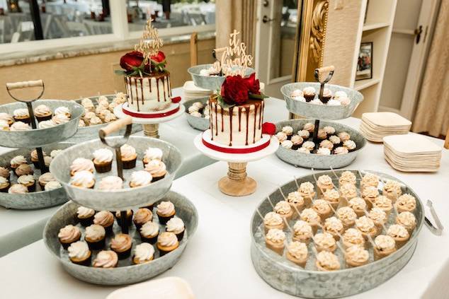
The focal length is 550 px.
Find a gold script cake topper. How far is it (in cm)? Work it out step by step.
Location: (149, 42)
Edges: (146, 63), (152, 20)
Size in pixels = √((152 − 146)² + (63 − 20)²) = 43 px
Physical size ≈ 14.8 cm
Depth = focal length × physical size ÷ size in pixels = 550 × 14.8 ÷ 43 = 189.3 cm
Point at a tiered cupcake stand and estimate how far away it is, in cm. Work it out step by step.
Location: (118, 204)
Edges: (108, 283), (129, 118)
Size in pixels = √((129 − 108)² + (283 − 118)²) = 166 px
Physical size ≈ 38.9 cm
Depth = focal length × physical size ÷ size in pixels = 550 × 38.9 ÷ 166 = 128.9 cm
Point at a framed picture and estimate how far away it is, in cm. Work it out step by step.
Location: (365, 61)
Edges: (362, 79), (367, 42)
Size in pixels = √((367 − 362)² + (79 − 42)²) = 37 px
Physical size ≈ 21.4 cm
Depth = focal length × physical size ÷ size in pixels = 550 × 21.4 ÷ 37 = 318.1 cm
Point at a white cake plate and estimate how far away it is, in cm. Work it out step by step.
Location: (236, 163)
Edges: (195, 145), (273, 153)
Size in pixels = √((273 − 195)² + (153 − 145)²) = 78 px
Physical size ≈ 23.7 cm
Depth = focal length × physical size ÷ size in pixels = 550 × 23.7 ÷ 78 = 167.1 cm
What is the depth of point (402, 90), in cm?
407.0
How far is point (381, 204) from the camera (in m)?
1.496
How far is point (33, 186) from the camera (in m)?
1.587
